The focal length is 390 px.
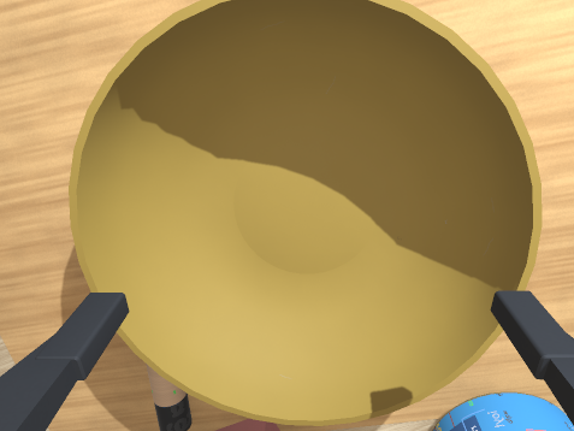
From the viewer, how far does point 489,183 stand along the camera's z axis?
149 mm

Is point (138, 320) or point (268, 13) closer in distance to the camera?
point (268, 13)

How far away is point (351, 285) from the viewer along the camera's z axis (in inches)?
7.73

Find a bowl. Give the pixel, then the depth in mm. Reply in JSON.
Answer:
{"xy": [306, 205], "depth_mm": 187}

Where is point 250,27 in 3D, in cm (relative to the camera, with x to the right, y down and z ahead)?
(-1.3, -6.7, 13.8)

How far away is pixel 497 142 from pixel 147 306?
0.527 ft

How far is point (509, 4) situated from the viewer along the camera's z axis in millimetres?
154

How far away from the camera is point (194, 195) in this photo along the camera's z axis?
0.187 m

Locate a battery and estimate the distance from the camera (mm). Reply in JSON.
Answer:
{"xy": [170, 405], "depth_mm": 218}

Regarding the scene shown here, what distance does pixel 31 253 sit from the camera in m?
0.216

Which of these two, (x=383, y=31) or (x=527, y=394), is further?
(x=527, y=394)

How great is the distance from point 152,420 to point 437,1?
0.277m

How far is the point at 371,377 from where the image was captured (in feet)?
0.585

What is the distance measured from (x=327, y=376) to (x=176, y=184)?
11.6cm

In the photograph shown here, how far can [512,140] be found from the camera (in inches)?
5.06

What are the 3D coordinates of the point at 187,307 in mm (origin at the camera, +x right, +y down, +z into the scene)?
(-48, 45, 189)

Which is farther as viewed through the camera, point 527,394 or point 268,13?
point 527,394

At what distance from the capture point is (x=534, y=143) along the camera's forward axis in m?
0.170

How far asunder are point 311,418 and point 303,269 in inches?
2.68
